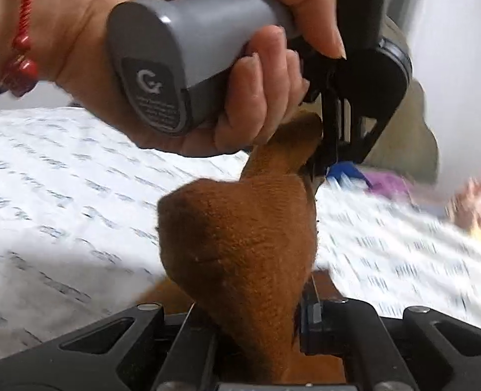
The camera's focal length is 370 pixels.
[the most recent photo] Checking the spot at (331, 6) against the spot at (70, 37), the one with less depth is the spot at (70, 37).
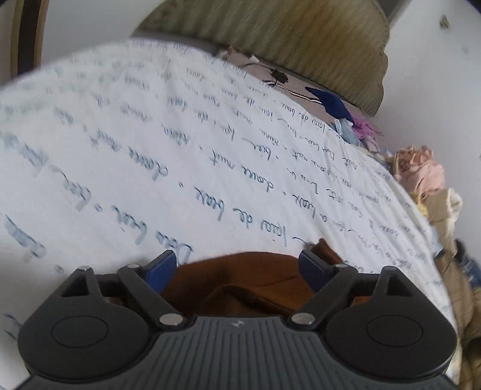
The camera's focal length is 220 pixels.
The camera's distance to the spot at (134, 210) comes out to 187 mm.
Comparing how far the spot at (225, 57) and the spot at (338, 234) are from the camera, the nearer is the spot at (338, 234).
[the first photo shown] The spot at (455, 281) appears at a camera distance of 420 mm.
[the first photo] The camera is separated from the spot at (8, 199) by 312 mm.
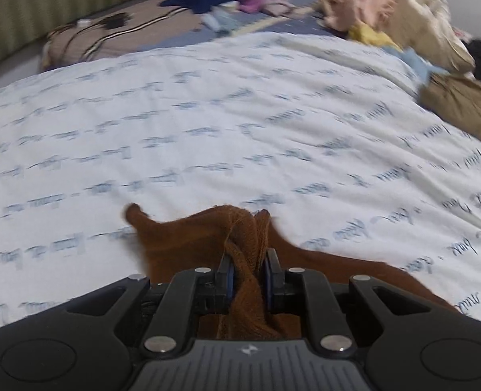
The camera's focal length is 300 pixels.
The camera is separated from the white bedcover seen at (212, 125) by 394 mm.
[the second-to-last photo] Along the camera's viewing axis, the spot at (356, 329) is 48 mm out.
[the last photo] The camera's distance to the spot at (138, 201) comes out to 314 mm.
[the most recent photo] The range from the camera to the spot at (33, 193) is 309 mm.
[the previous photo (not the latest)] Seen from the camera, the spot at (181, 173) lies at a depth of 236 mm.
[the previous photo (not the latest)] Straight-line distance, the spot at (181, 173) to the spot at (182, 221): 57 mm.
